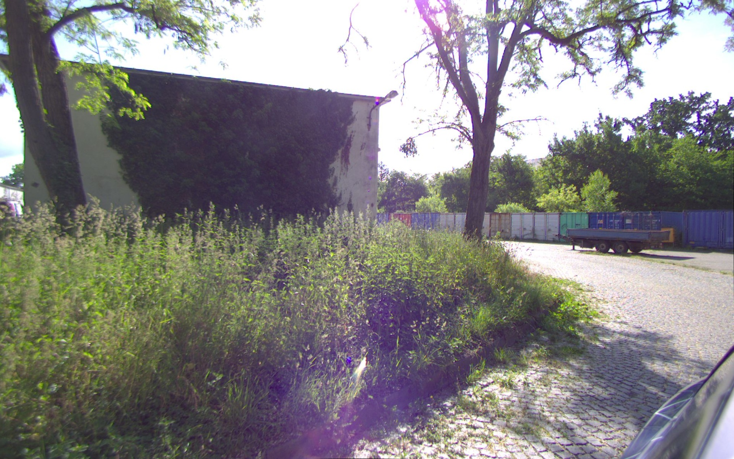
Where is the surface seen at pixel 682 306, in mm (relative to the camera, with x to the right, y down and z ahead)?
(6035, 1472, 7153)

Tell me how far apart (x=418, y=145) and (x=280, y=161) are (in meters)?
4.37

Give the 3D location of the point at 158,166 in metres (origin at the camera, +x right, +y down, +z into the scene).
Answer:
(-5.39, -1.48, 10.06)

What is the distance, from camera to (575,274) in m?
11.8

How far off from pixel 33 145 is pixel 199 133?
14.0 feet

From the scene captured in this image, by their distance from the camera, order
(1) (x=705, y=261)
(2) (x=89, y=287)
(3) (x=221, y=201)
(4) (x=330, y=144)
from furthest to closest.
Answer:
(1) (x=705, y=261) → (4) (x=330, y=144) → (3) (x=221, y=201) → (2) (x=89, y=287)

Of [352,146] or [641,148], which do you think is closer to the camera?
[352,146]

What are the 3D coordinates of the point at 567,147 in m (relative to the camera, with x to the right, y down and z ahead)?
(27.13, -9.81, 50.15)

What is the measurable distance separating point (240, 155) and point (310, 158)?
7.39 feet

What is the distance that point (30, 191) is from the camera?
8762mm

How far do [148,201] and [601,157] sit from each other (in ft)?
177

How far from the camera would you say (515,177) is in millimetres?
59120

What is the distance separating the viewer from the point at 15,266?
9.65 feet

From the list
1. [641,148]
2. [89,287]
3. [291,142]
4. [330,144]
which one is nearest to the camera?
[89,287]

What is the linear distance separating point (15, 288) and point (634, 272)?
14.8 metres

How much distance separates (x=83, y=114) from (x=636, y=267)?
57.7ft

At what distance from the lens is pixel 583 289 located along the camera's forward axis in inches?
359

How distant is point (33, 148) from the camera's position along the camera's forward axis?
21.4ft

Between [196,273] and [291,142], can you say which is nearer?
[196,273]

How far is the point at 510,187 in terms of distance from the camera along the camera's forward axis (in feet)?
187

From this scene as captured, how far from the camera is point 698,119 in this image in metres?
69.3

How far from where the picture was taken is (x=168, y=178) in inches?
394
